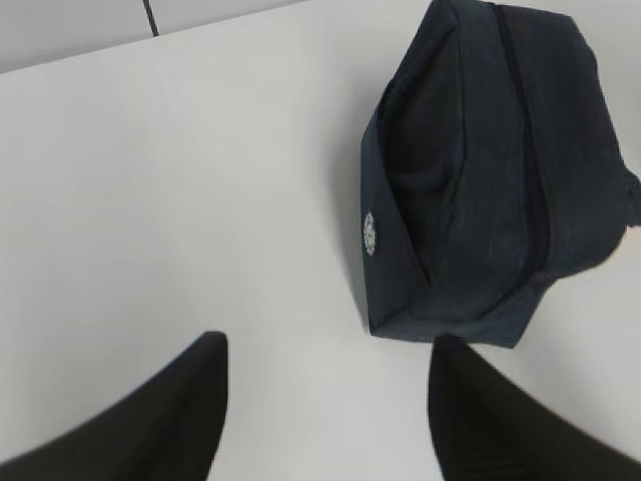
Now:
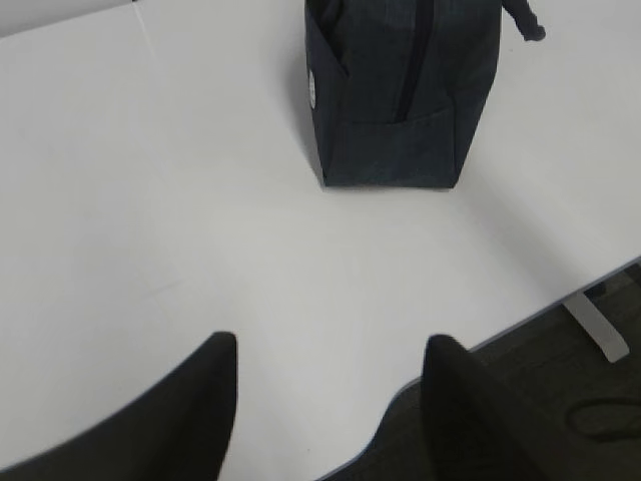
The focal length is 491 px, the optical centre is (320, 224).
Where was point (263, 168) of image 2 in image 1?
[303, 301]
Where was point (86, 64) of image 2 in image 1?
[101, 133]
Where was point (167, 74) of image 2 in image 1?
[196, 156]
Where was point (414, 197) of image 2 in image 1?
hidden
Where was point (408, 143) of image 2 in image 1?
[476, 329]
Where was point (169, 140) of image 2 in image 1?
[198, 253]
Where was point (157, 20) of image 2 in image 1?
[183, 73]
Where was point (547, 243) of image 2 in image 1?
[607, 431]
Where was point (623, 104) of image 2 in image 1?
out of view
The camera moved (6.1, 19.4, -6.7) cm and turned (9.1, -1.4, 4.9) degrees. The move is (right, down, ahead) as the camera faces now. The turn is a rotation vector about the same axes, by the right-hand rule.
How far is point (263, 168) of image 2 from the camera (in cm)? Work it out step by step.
In image 1: (303, 301)
Lens distortion: small
Without the rotation = (303, 301) rotated by (-9.1, 1.4, -4.9) degrees = (325, 384)
Parallax in y = 384 − 168 = 216 px
Pixels from centre = 384 − 224 = 160 px
Depth = (focal length × move down − pixels from centre × move ahead) / parallax = (491 × 19.4 − 160 × (-6.7)) / 216 = (9525.4 − (-1072)) / 216 = 10597.4 / 216 = 49.1 cm
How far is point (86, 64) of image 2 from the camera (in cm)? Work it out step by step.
In image 1: (101, 133)
Lens distortion: small
Without the rotation = (101, 133) rotated by (-9.1, 1.4, -4.9) degrees = (115, 230)
Parallax in y = 230 − 64 = 166 px
Pixels from centre = 230 − 224 = 6 px
Depth = (focal length × move down − pixels from centre × move ahead) / parallax = (491 × 19.4 − 6 × (-6.7)) / 166 = (9525.4 − (-40.2)) / 166 = 9565.6 / 166 = 57.6 cm
